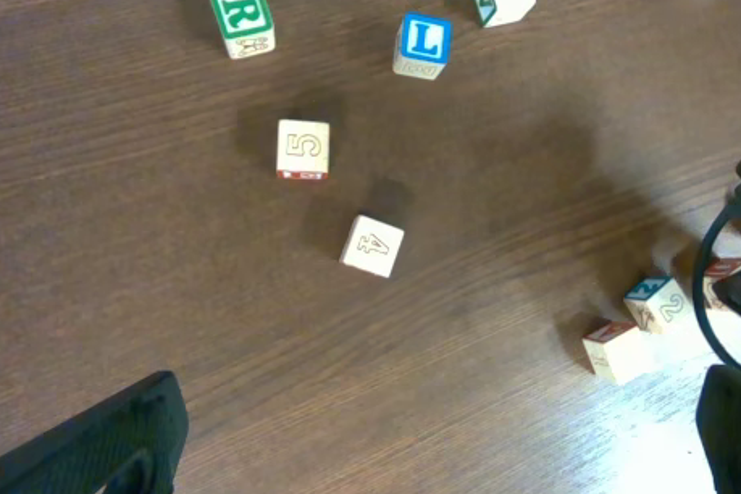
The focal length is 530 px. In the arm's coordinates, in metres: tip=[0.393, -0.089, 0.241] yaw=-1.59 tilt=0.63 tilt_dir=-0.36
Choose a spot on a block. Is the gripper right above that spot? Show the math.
Block: at (241, 4)
Spot straight below the gripper: (347, 314)
Gap right in the image ~ -0.073 m
Gap up in the image ~ 0.184 m
Image right, in the arm's axes = (cos(yaw), sin(yaw)) = (cos(-1.59), sin(-1.59)) = (-0.019, -1.000)
Image up, in the arm's axes = (-sin(yaw), cos(yaw)) = (1.000, -0.019)
Move = gap right * image right + gap up * image up = -0.073 * (-0.019, -1.000) + 0.184 * (1.000, -0.019) = (0.185, 0.070) m
Goal = tip + move = (0.393, -0.089) + (0.185, 0.070) = (0.578, -0.019) m
Distance to move = sqrt(0.185**2 + 0.070**2) = 0.198 m
Lined up (within 0.02 m)? 0.198 >= 0.02, so no
